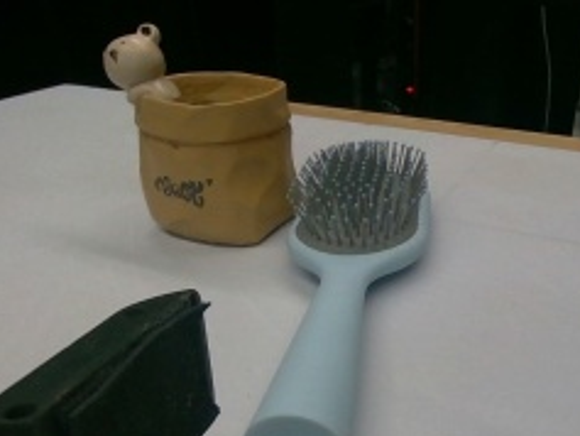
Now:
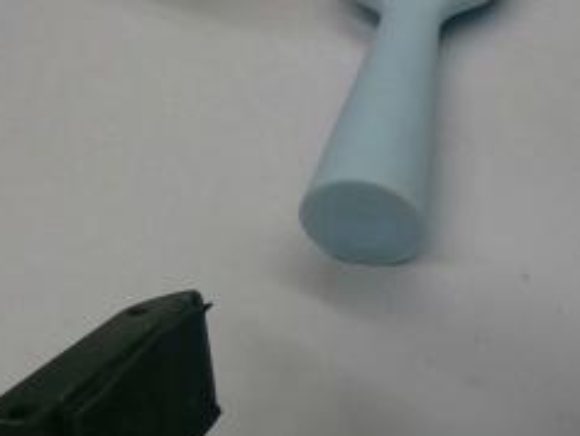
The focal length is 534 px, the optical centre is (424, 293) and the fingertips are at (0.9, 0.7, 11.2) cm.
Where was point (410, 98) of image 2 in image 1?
[338, 348]
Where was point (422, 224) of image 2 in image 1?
out of view
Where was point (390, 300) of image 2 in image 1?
out of view
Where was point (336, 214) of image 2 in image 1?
out of view
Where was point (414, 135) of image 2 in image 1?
[341, 377]
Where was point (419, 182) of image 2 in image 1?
[344, 416]
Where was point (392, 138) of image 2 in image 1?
[322, 380]
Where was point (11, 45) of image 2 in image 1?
[9, 300]
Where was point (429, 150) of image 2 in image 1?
[353, 388]
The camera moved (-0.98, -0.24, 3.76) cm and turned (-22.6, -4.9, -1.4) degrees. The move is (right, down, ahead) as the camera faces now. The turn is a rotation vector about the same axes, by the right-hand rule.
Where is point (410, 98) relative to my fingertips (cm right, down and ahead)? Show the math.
In image 1: (338, 348)
Lens distortion: small
Without the rotation = (338, 348) rotated by (22.6, 4.9, 1.4) degrees = (384, 131)
Parallax in y = 131 - 98 = 33 px
Pixels from centre = 131 - 293 = -162 px
Depth = (focal length * move down - pixels from centre * move ahead) / parallax = (534 * (-0.24) - (-162) * 3.76) / 33 = (-128.16 - (-609.12)) / 33 = 480.96 / 33 = 14.6 cm
Right of the camera = (x - centre x) * depth / focal length = (410 - 424) * 14.6 / 534 = -0.4 cm
Down from the camera = (y - centre y) * depth / focal length = (98 - 293) * 14.6 / 534 = -5.3 cm
Offset = (right, down, depth) - fingertips = (-0.4, -5.3, 14.6) - (0.9, 0.7, 11.2) = (-1.3, -6.0, 3.4) cm
Would the fingertips close on that exact spot? no
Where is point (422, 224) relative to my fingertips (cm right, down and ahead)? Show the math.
In image 1: out of view, so can't triangulate
Estimated depth ≈ 12.6 cm
Right of the camera = (x - centre x) * depth / focal length = (422 - 424) * 12.6 / 534 = 0.0 cm
Down from the camera = (y - centre y) * depth / focal length = (224 - 293) * 12.6 / 534 = -1.6 cm
Offset = (right, down, depth) - fingertips = (0.0, -1.6, 12.6) - (0.9, 0.7, 11.2) = (-0.9, -2.3, 1.4) cm
Would the fingertips close on that exact spot? no
